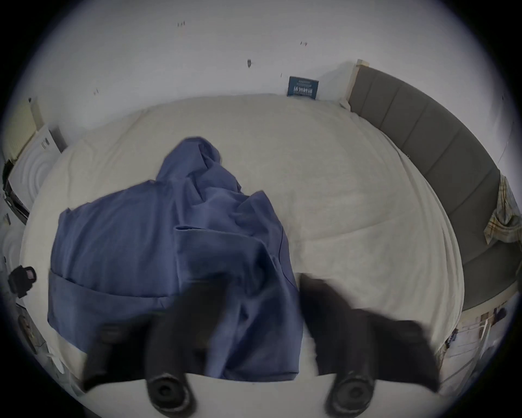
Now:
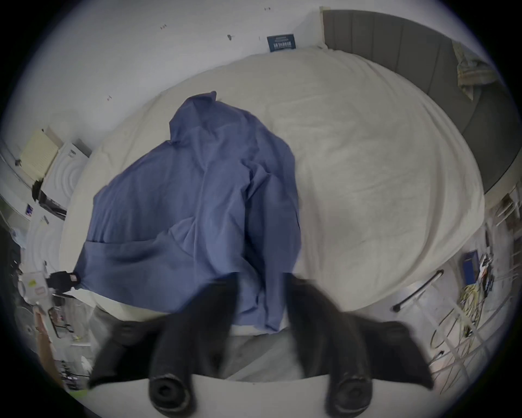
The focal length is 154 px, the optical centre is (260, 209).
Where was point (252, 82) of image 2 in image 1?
[273, 163]
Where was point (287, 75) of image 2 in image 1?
[321, 165]
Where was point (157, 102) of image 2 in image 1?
[139, 124]
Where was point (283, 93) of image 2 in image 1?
[320, 215]
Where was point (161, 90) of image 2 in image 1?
[151, 102]
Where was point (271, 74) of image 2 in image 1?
[299, 153]
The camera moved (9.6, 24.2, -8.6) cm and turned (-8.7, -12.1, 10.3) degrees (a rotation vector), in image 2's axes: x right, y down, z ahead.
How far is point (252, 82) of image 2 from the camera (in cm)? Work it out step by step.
Match in image 1: (273, 163)
Lens distortion: too large to triangulate
Depth by eye ≈ 38.0 cm
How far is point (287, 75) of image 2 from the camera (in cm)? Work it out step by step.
Match in image 1: (321, 165)
Lens distortion: too large to triangulate
Depth by eye ≈ 36.0 cm
